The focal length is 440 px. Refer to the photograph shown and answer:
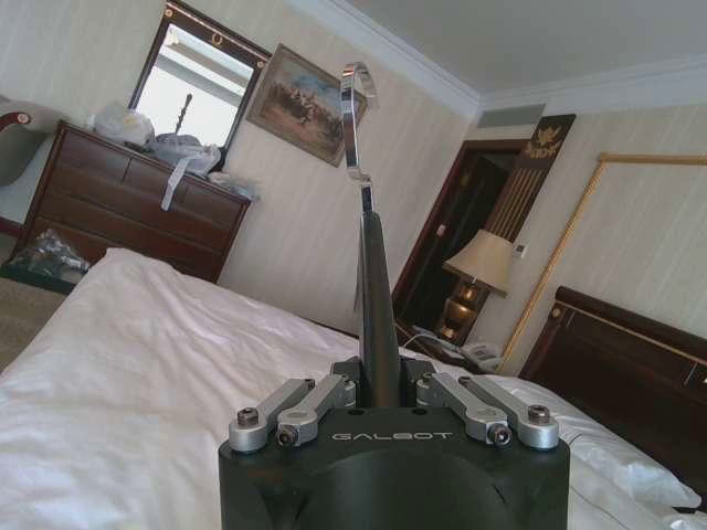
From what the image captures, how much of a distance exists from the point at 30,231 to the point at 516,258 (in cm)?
302.6

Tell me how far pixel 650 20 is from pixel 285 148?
2.420 m

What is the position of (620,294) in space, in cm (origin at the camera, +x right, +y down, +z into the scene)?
(132.0, 11.8, 215.9)

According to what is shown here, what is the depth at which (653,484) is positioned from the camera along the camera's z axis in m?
1.541

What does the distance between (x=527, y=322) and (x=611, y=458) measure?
1.126 meters

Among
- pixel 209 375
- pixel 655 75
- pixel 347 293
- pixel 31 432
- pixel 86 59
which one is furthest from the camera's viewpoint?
pixel 347 293

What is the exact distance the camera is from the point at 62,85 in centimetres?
285.9

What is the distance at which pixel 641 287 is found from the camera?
2.083m

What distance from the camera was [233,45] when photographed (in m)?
3.084

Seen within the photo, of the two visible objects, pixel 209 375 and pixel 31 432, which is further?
pixel 209 375

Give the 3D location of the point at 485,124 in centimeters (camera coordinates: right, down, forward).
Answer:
(112.1, -126.9, 375.5)

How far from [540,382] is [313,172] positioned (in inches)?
91.22

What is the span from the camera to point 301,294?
3.808 metres

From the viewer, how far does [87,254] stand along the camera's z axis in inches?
106.89

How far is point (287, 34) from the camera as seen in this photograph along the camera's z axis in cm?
325.5

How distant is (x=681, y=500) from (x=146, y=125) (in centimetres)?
335.2

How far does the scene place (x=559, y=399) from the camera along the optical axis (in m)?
2.068

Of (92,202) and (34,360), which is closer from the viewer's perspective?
(34,360)

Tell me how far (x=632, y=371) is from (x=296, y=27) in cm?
314.1

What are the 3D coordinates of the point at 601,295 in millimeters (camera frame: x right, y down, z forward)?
(1273, 128, 2245)

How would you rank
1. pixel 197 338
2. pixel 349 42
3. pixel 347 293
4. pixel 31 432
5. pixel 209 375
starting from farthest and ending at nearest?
pixel 347 293
pixel 349 42
pixel 197 338
pixel 209 375
pixel 31 432

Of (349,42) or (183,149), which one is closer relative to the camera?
(183,149)

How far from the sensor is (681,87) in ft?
7.448
